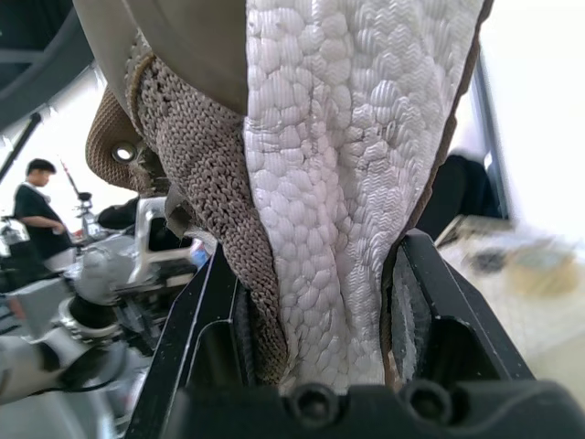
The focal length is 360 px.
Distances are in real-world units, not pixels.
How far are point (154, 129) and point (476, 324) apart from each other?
0.071m

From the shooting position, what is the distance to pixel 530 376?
0.199 feet

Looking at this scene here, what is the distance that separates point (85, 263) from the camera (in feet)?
1.099

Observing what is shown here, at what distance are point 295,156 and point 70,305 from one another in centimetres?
37.5

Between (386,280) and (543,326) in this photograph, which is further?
(543,326)

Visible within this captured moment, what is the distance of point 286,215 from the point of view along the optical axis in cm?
6.9

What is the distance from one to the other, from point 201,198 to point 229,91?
0.021 metres

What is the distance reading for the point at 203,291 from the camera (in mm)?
69

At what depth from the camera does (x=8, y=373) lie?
318mm

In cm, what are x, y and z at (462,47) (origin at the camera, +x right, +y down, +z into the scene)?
(3.4, -3.4, 7.1)

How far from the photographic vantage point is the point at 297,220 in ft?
0.229

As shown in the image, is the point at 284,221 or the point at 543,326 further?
the point at 543,326

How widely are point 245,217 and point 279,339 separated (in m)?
0.028

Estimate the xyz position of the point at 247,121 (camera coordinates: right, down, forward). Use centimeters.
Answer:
(-0.9, -1.8, 6.4)

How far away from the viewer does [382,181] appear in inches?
2.93

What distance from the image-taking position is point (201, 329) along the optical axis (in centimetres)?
6.2

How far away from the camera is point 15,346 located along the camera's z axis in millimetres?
330

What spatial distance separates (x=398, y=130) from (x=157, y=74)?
0.048 metres

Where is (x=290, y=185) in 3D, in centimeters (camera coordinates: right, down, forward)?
(-0.1, -0.6, 6.8)

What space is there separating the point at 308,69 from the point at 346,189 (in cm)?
2.6
